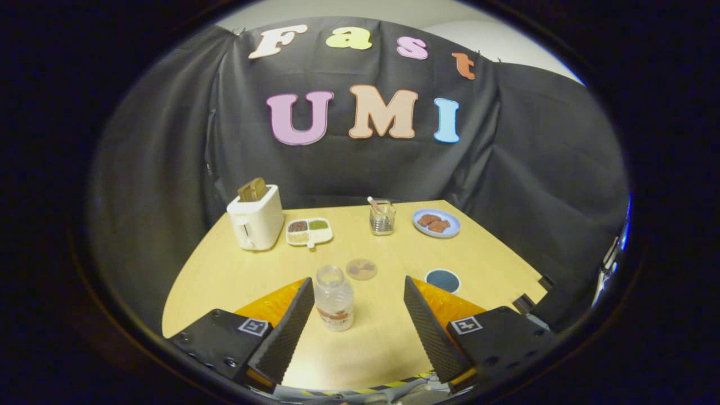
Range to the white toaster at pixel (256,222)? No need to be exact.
That's 43 cm.
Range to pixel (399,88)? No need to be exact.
That's 69 cm.
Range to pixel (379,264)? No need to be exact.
That's 49 cm.
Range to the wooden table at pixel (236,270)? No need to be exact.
That's 39 cm.
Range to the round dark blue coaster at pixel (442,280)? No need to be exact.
That's 34 cm.
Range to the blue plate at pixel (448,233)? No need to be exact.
That's 61 cm.
